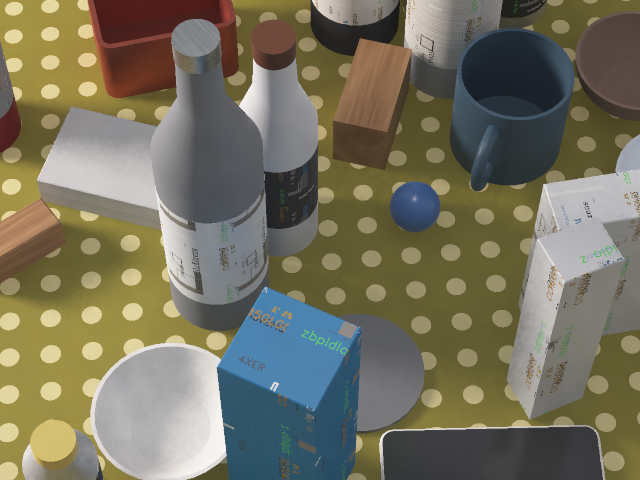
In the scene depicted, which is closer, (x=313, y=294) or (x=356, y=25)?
(x=313, y=294)

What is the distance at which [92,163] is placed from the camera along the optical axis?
4.147ft

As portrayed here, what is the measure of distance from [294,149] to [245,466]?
0.227 m

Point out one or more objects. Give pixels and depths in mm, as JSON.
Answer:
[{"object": "bin", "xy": [153, 53], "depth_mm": 1299}, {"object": "box", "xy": [290, 393], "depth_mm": 964}]

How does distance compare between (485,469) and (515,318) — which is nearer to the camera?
(485,469)

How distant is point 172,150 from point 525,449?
0.339 metres

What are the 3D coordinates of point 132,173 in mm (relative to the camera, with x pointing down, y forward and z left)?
(-52, 1259, 147)

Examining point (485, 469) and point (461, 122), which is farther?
point (461, 122)

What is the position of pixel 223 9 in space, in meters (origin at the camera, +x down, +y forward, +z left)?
(-0.193, 1.343, 0.081)

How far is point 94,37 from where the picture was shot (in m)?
1.351

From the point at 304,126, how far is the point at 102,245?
0.220 metres

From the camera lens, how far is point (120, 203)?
1.249 m

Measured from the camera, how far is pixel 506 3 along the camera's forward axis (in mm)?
1349

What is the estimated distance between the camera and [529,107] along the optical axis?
1.327 m

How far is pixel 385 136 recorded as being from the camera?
125.9 cm

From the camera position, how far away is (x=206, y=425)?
1.171 metres

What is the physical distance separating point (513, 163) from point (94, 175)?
12.97 inches

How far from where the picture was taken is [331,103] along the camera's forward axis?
1334mm
